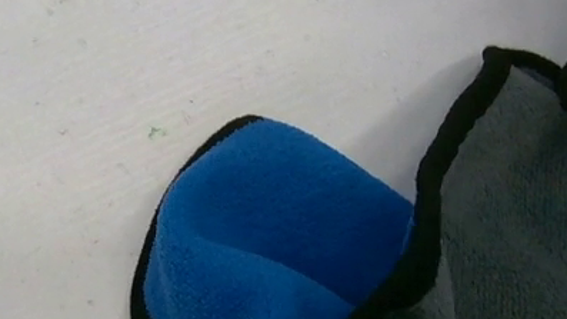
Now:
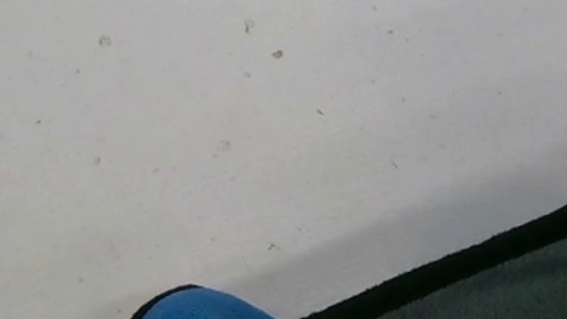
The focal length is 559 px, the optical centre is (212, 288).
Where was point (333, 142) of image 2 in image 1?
out of view
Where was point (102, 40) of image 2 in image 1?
out of view
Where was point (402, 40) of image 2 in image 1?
out of view
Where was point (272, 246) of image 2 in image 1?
[153, 132]
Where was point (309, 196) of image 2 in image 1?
[198, 54]
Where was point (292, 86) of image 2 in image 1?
out of view
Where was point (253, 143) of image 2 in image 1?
out of view
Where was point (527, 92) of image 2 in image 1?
out of view
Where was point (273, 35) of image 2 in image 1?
out of view
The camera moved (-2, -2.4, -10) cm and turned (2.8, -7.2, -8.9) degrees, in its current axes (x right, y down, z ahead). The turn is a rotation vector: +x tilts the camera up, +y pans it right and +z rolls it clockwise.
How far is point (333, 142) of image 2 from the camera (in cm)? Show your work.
In image 1: out of view, so can't triangulate
Estimated depth ≈ 32.1 cm
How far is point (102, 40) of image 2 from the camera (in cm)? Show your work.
In image 1: out of view, so can't triangulate
Estimated depth ≈ 34.4 cm
